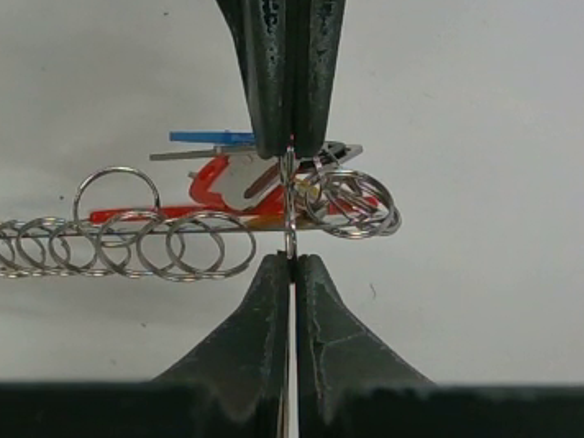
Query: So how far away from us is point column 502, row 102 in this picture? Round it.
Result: Approx. 42 cm.
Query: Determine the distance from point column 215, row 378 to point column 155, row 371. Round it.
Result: Approx. 23 cm.
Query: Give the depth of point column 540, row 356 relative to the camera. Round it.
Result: Approx. 46 cm.
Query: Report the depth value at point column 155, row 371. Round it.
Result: Approx. 30 cm.
